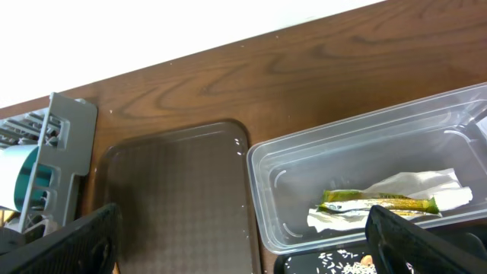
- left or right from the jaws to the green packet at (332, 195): right
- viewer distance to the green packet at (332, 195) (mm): 341
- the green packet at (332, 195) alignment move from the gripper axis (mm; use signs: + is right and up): [124, -145]
